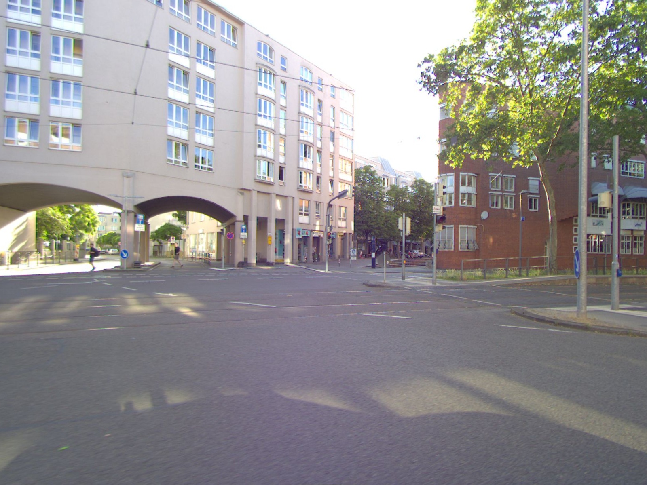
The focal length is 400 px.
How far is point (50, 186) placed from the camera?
98.1 ft

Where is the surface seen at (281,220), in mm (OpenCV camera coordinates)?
(-4355, -2197, 41279)

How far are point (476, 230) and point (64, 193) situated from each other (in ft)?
121

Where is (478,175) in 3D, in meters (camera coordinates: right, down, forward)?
(15.27, -6.34, 38.88)

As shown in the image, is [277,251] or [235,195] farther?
[277,251]

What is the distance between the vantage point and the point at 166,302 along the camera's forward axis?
10.2 m

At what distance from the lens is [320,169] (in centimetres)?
4375

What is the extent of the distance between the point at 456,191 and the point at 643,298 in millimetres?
26691

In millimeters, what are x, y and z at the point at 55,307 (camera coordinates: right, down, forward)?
(-5868, 1373, 8835)

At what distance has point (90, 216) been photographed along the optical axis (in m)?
57.7

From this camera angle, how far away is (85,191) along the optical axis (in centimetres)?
3159

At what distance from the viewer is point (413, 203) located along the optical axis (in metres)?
72.6

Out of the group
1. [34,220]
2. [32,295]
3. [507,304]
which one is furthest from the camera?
[34,220]

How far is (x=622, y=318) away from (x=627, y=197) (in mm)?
47382

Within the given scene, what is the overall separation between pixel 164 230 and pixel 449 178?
4500 centimetres

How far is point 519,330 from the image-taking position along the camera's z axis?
7096mm

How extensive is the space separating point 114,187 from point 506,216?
115 feet

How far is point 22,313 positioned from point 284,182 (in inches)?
1259

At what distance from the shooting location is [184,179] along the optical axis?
3091 centimetres

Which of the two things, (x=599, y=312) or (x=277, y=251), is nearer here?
(x=599, y=312)

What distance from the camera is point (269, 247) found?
1475 inches

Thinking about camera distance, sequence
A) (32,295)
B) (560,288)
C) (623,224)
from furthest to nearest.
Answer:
(623,224)
(560,288)
(32,295)
